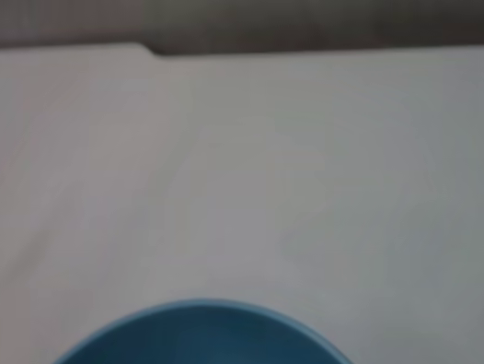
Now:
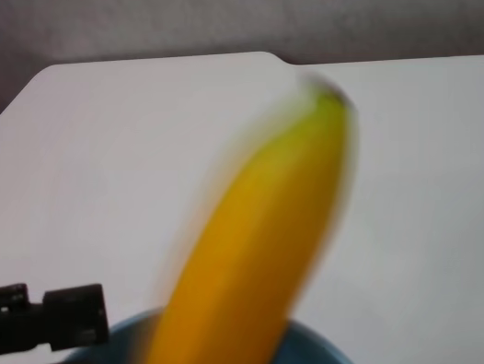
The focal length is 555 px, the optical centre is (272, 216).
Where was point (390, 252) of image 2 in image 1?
[219, 216]
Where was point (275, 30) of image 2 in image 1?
[145, 23]
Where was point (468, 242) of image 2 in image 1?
[285, 205]
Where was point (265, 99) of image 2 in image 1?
[127, 84]
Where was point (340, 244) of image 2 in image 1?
[177, 210]
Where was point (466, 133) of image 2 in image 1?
[297, 115]
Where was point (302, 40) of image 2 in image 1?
[171, 33]
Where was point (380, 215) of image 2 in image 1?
[215, 184]
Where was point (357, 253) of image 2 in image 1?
[190, 217]
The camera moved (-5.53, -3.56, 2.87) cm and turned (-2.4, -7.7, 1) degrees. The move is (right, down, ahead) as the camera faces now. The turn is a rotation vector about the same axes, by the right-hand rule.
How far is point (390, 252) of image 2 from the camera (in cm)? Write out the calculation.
In image 1: (219, 216)
Lens distortion: small
Without the rotation = (219, 216) rotated by (2.4, 7.7, -1) degrees = (294, 193)
Shift in x = 294 - 390 = -96 px
Pixels from centre = 294 - 272 = 22 px
Depth = (focal length * move right - pixels from centre * move ahead) / shift = (555 * (-5.53) - 22 * 2.87) / (-96) = (-3069.15 - 63.14) / (-96) = -3132.29 / (-96) = 32.6 cm
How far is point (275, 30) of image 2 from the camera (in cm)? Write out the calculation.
In image 1: (145, 23)
Lens distortion: small
Without the rotation = (145, 23) rotated by (2.4, 7.7, -1) degrees = (217, 3)
Shift in x = 217 - 275 = -58 px
Pixels from centre = 217 - 272 = -55 px
Depth = (focal length * move right - pixels from centre * move ahead) / shift = (555 * (-5.53) - (-55) * 2.87) / (-58) = (-3069.15 - (-157.85)) / (-58) = -2911.3 / (-58) = 50.2 cm
